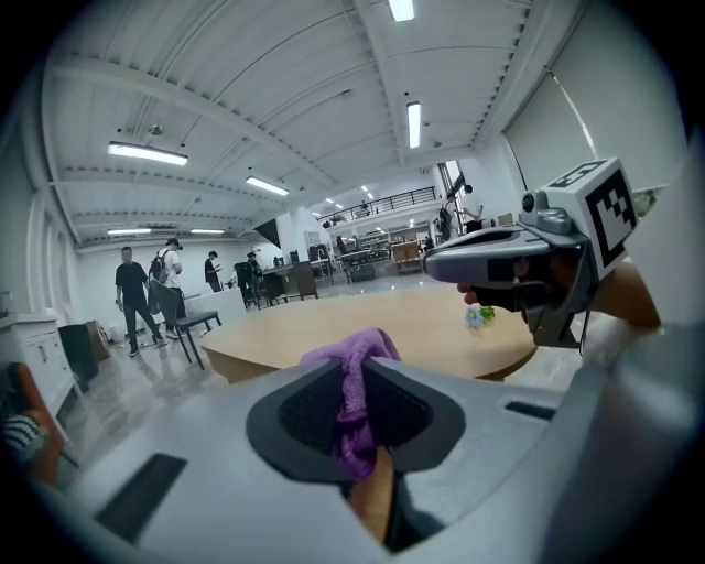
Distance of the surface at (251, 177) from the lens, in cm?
261.8
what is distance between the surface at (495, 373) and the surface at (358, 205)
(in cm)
527.6
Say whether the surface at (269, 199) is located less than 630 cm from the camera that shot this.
Yes
